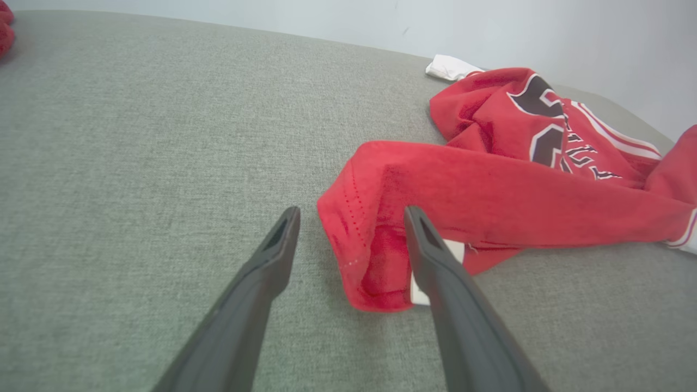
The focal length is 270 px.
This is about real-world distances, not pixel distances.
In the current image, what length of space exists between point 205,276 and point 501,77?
0.25m

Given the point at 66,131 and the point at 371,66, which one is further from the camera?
the point at 371,66

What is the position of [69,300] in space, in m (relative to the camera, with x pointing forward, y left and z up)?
(0.100, 0.114, -0.038)

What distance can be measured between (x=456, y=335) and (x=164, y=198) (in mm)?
145

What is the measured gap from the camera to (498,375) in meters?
0.05

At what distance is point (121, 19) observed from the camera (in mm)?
264

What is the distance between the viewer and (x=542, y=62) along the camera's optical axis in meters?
0.61

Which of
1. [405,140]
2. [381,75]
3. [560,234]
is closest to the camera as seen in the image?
[560,234]

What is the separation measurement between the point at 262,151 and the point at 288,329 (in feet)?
0.35

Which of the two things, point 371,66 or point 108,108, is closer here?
point 108,108

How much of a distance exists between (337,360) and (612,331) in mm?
170

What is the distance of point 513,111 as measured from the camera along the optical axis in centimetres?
17.3

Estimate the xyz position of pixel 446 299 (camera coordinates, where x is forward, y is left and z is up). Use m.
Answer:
(0.070, -0.026, -0.025)

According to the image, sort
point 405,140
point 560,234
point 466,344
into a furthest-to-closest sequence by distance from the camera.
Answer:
1. point 405,140
2. point 560,234
3. point 466,344

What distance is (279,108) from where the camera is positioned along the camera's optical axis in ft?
0.64

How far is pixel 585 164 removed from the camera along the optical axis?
22.5 cm

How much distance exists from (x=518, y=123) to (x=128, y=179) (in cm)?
23.0

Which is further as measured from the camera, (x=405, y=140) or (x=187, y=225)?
(x=405, y=140)

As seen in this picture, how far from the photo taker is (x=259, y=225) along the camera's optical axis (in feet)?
0.45

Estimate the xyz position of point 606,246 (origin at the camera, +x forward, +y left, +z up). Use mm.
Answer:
(187, -191, -29)

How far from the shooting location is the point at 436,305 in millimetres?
76

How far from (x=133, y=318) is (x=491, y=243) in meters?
0.17

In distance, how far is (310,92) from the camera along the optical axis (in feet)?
0.72
